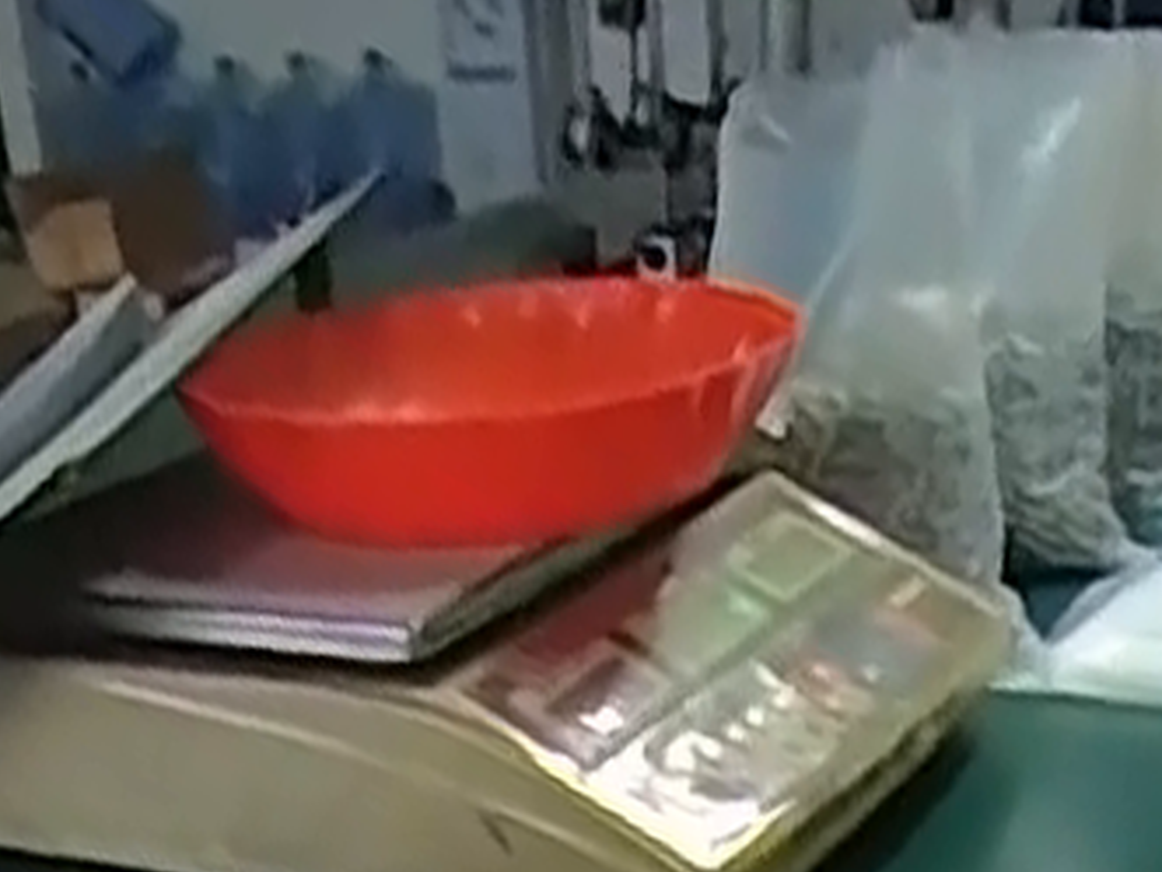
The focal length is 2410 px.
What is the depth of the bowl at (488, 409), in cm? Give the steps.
Edges: (179, 393), (800, 336)
True size ≈ 22.0 cm
Size in pixels = √((800 − 179)² + (393 − 336)²) = 624 px
Distance from the camera = focal length × true size ÷ size in pixels = 2410 × 22.0 ÷ 624 = 85.0 cm
